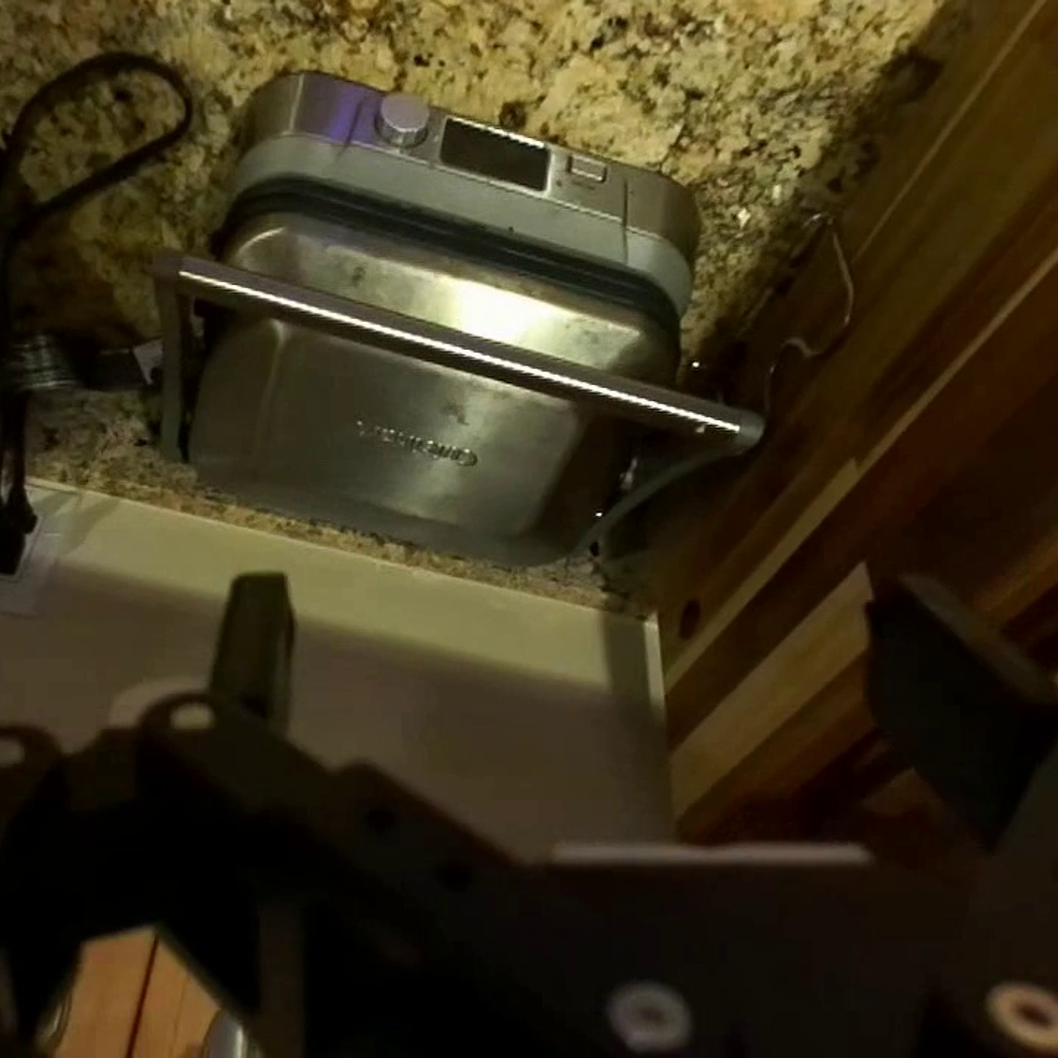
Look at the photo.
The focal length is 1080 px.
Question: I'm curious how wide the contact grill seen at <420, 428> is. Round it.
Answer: 31 cm.

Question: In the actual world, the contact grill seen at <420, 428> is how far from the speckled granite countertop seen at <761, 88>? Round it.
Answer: 29 cm.

